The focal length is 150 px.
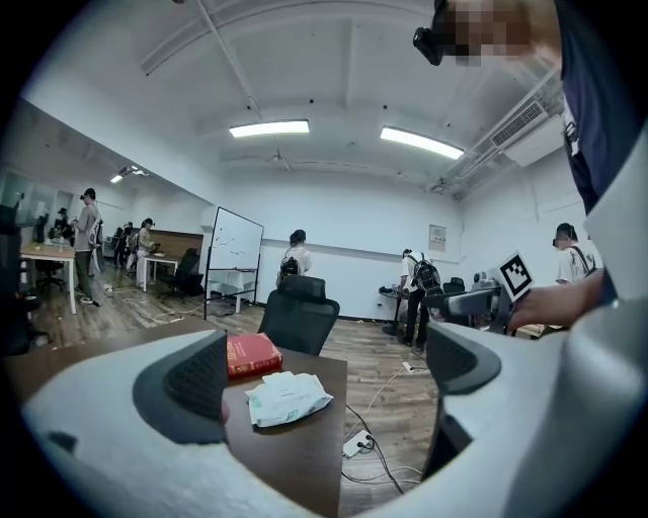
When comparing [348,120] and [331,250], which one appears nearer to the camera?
[348,120]

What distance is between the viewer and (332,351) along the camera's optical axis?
186.3 cm

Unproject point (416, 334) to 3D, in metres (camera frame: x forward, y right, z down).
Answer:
(2.276, 1.523, 1.355)

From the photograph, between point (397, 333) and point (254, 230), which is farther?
point (254, 230)

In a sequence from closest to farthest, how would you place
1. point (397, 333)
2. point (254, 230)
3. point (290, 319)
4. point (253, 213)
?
point (290, 319) < point (397, 333) < point (254, 230) < point (253, 213)

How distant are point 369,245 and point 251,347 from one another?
2.89 metres

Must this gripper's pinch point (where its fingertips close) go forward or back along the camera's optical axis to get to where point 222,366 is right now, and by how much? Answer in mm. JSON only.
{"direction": "back", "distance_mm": 32}

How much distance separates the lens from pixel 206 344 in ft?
0.22

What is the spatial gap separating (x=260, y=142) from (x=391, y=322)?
473.4cm

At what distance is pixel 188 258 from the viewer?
2.70 meters

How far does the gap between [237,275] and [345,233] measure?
2.28m

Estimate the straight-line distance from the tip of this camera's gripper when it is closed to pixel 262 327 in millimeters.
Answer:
1041

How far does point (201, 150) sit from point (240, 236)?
2238 mm

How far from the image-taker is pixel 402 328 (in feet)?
8.73

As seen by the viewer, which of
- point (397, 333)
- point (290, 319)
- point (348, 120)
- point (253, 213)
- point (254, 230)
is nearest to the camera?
point (290, 319)

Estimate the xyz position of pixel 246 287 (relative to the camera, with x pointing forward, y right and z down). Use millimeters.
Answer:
(2899, -1693, 646)

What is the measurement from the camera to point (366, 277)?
3.11m

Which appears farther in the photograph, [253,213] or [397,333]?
[253,213]

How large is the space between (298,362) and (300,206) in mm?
3109

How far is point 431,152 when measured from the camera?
214.1 centimetres

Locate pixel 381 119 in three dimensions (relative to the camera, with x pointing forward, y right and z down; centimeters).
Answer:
(181.0, 80.2, -210.0)

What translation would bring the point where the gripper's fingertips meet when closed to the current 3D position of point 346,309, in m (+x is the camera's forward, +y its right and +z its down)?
(2.995, 0.371, 1.054)

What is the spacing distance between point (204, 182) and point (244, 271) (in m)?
2.23

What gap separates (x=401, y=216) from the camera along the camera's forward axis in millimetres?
3062

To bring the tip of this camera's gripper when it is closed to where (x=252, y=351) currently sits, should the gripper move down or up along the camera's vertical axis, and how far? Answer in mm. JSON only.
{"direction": "down", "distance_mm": 276}

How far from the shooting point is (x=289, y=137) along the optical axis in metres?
2.39

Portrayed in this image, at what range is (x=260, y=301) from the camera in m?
3.17
